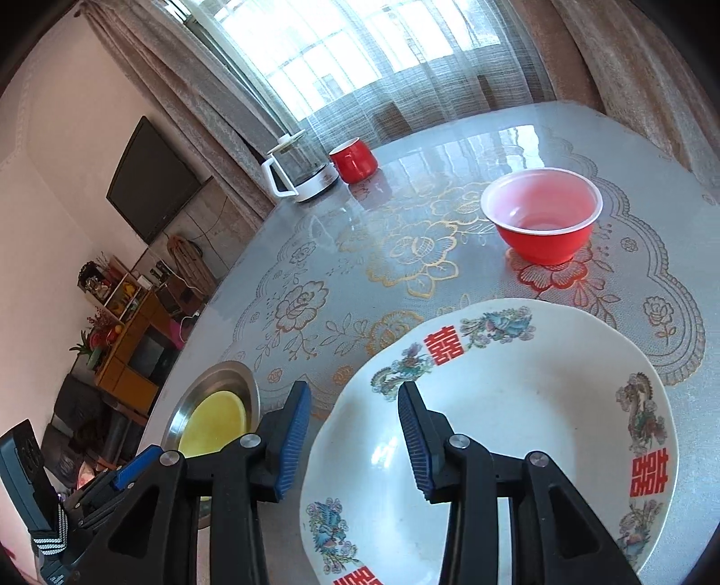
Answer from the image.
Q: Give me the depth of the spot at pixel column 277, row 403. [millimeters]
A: about 266 millimetres
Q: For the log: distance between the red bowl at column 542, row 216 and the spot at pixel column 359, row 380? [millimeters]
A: about 242 millimetres
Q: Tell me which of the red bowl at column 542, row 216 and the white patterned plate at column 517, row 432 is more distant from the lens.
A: the red bowl
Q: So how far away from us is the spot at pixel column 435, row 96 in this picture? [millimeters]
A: about 706 millimetres
